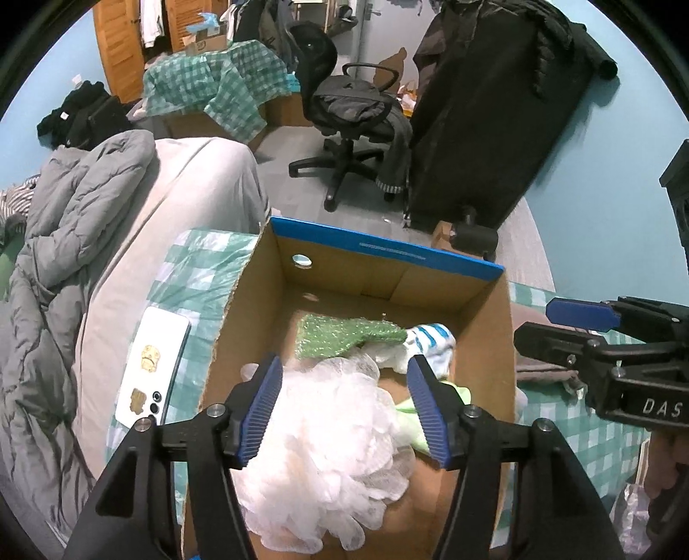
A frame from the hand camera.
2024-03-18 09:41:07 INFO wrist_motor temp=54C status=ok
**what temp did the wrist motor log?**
The wrist motor logged 54 °C.

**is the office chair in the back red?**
No, it's black.

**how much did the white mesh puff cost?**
Can't tell from a photo.

**does pixel (184, 269) sit further than 19 cm away from the lens**
Yes.

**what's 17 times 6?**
17 times 6 is 102.

**how far away is the puff near (327, 435) from the camera in this shot
In centimetres, please.**
14.7

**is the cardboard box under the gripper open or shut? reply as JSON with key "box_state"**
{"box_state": "open"}

